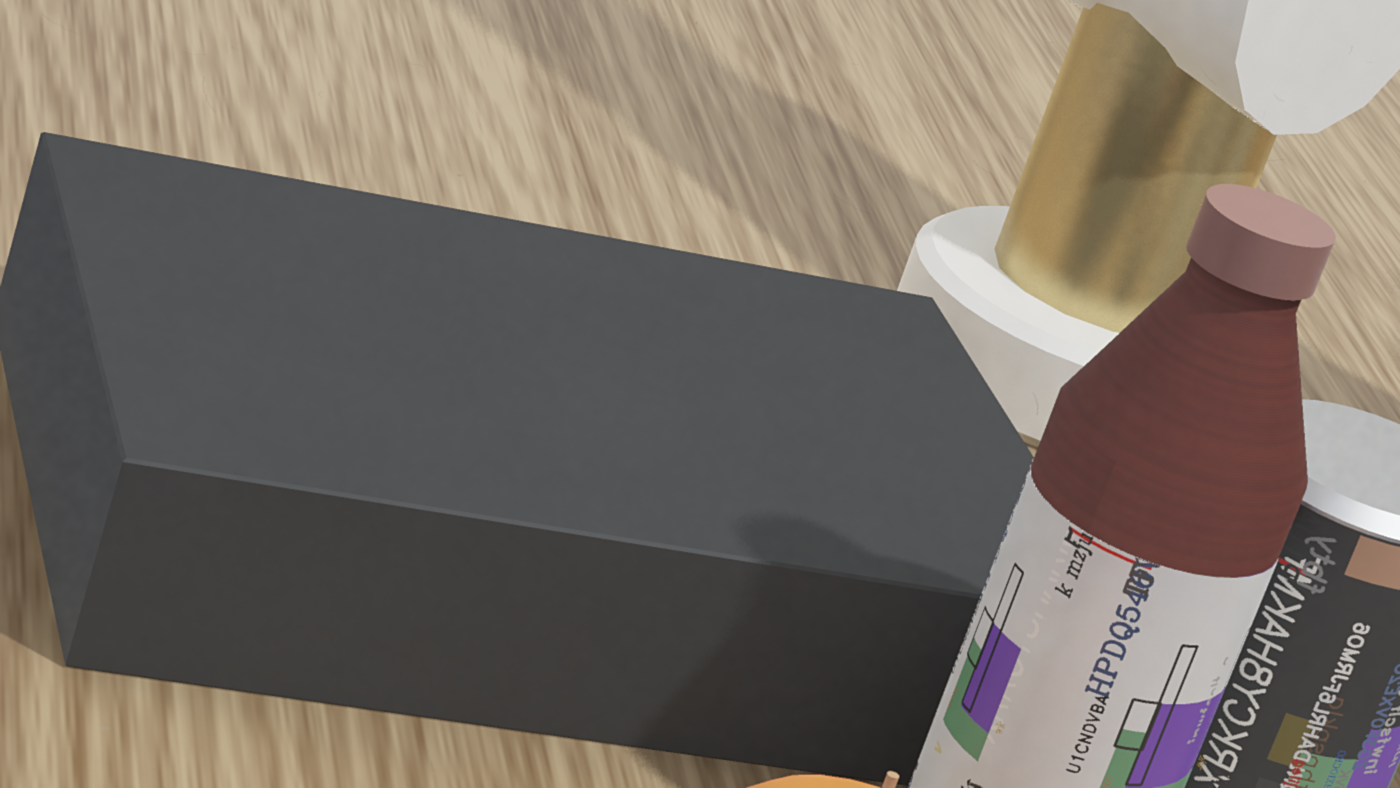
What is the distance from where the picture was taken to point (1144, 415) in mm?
918

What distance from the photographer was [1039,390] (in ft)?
4.07

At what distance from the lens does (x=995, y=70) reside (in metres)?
1.56

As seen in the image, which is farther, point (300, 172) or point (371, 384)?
point (300, 172)

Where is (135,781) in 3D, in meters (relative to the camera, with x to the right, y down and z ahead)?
(-0.124, 0.085, 0.927)

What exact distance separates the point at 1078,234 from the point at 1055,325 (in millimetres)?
28

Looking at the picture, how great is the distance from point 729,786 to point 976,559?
0.08m

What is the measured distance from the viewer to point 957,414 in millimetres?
1109

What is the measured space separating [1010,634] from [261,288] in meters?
0.22

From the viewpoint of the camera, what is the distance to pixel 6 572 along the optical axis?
3.259ft

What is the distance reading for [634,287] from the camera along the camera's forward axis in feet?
3.67

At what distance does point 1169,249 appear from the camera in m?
1.25

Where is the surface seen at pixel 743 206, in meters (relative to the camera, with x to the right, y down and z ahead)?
(0.014, -0.060, 1.355)

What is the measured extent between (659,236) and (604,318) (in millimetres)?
218

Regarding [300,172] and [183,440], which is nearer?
[183,440]

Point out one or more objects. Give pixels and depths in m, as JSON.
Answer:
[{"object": "box", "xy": [493, 466], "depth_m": 0.995}]

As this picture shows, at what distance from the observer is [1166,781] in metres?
0.95

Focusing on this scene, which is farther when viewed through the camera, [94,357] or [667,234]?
[667,234]
